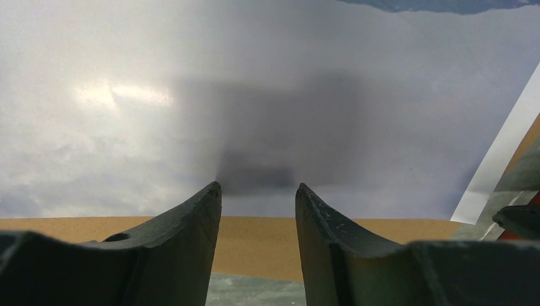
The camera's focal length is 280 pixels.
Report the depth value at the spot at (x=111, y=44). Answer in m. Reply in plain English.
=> From where the picture was taken, the spot at (x=111, y=44) is about 0.109 m away.
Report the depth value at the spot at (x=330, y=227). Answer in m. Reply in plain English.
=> From where the picture was taken, the spot at (x=330, y=227) is about 0.086 m away.
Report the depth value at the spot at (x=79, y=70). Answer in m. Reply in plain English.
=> From where the picture was taken, the spot at (x=79, y=70) is about 0.113 m away.
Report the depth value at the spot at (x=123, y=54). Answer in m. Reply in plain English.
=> From where the picture was taken, the spot at (x=123, y=54) is about 0.112 m away.
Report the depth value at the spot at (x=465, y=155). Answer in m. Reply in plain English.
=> From where the picture was taken, the spot at (x=465, y=155) is about 0.156 m away.
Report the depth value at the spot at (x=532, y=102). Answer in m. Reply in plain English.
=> From where the picture was taken, the spot at (x=532, y=102) is about 0.143 m away.
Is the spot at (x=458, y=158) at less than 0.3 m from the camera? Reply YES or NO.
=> YES
